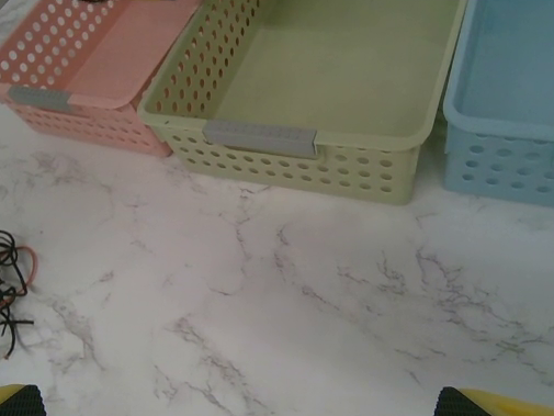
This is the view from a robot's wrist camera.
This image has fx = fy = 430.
### Without touching the camera, which way should the blue basket at (x=516, y=101) be moved sideways so that it's centred horizontally in the frame?
left

### In the wrist camera image, does the green basket at (x=304, y=83) need to be moved right or left to be at the blue basket at (x=516, y=101)?
right

### As seen in this image, should the gripper go up or down to move toward the green basket at (x=304, y=83)?
up

### Would 20 cm of travel straight ahead put the fingertips further forward than the green basket at (x=304, y=83)? Answer yes or no.
no

